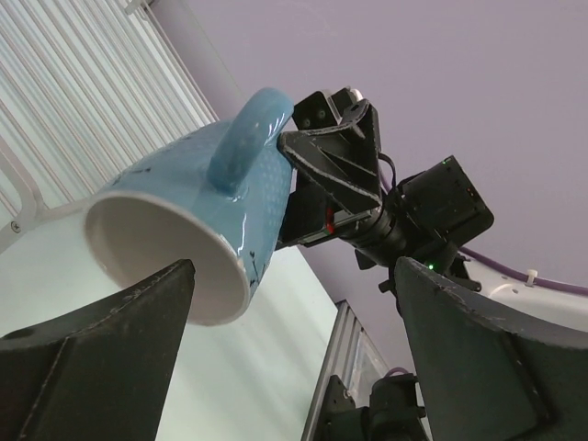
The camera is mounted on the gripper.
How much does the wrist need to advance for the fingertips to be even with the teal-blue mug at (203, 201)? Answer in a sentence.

To be level with the teal-blue mug at (203, 201), the gripper must still advance 1.4 centimeters.

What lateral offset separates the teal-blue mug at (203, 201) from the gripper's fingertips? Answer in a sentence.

The side-to-side move that centers the gripper on the teal-blue mug at (203, 201) is 3.4 centimeters to the left.

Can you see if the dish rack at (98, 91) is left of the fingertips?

yes

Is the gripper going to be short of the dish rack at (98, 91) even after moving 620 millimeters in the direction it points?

no

